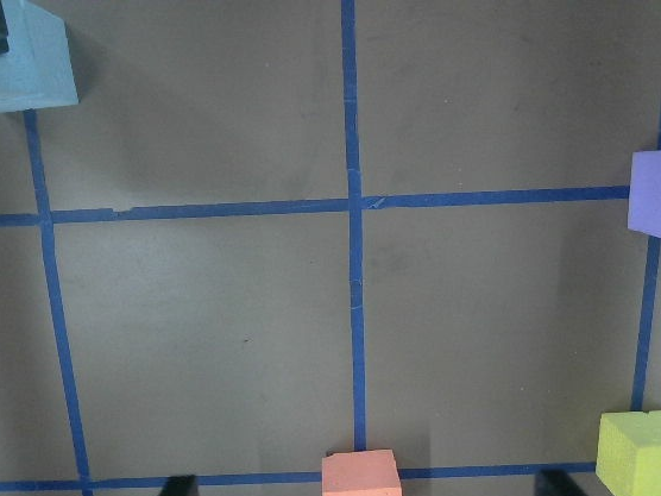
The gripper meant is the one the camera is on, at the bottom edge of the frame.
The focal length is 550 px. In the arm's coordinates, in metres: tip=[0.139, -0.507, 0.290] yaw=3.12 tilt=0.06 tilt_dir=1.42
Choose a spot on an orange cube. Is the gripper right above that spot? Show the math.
Orange cube: at (360, 481)
Where the gripper would land: (340, 293)
Gap right in the image ≈ 0.013 m
Gap up in the image ≈ -0.145 m
Image right, in the arm's axes = (cos(yaw), sin(yaw)) = (cos(3.12), sin(3.12)) = (-1.000, 0.022)
Image up, in the arm's axes = (-sin(yaw), cos(yaw)) = (-0.022, -1.000)
Move = gap right × image right + gap up × image up = 0.013 × (-1.000, 0.022) + (-0.145) × (-0.022, -1.000) = (-0.010, 0.145) m
Target = tip + move = (0.139, -0.507) + (-0.010, 0.145) = (0.129, -0.362) m
Distance to move = √((-0.010)² + 0.145²) = 0.145 m
Lined up (within 0.02 m)? 0.145 ≥ 0.02, so no
